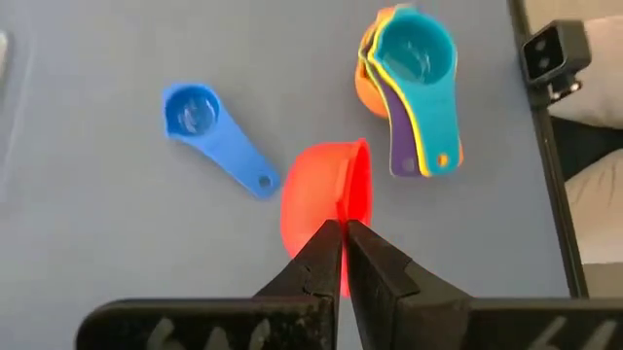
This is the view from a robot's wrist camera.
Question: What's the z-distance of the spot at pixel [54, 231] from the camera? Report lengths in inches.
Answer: 11.8in.

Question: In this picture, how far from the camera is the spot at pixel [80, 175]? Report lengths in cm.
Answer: 30.5cm.

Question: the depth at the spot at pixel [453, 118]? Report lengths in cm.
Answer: 26.1cm.

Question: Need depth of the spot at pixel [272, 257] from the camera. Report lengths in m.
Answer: 0.311m.

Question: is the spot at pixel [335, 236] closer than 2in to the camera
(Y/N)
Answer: N.

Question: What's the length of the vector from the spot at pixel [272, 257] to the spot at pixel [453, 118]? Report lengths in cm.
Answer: 20.9cm.

